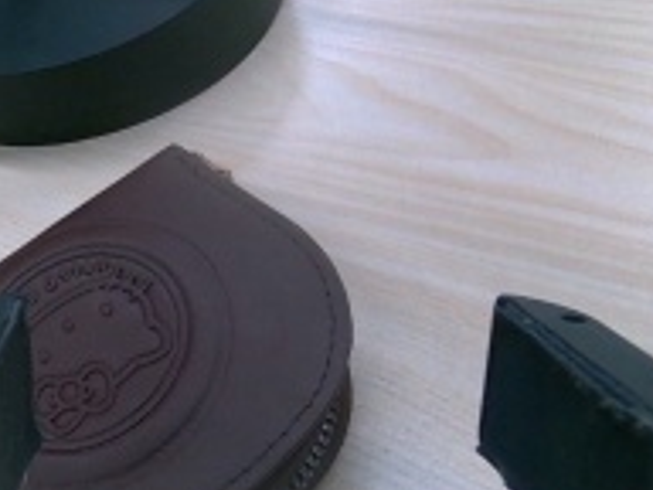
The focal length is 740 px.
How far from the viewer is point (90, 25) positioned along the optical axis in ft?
0.885

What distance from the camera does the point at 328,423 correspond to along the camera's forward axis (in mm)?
147

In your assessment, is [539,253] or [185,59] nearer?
[539,253]

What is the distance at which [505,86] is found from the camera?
23.2cm

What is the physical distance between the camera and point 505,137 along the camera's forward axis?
0.219 meters

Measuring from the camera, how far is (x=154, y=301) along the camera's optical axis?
0.152 metres

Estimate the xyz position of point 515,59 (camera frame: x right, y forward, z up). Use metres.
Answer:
(0.055, 0.239, 0.055)

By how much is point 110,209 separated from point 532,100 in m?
0.126

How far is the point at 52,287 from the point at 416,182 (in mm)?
103

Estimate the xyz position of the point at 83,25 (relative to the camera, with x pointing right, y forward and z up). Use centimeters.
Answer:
(-9.1, 27.0, 8.2)

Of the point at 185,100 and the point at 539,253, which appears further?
the point at 185,100

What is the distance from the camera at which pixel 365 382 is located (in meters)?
0.173

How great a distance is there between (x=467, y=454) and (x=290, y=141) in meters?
0.107

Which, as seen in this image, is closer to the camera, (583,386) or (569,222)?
(583,386)

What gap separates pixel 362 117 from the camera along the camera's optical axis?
0.751 feet

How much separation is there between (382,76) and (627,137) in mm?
71

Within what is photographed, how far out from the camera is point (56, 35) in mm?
268

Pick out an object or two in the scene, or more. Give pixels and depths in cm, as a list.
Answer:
- brown leather pouch (188,382): 14.1 cm
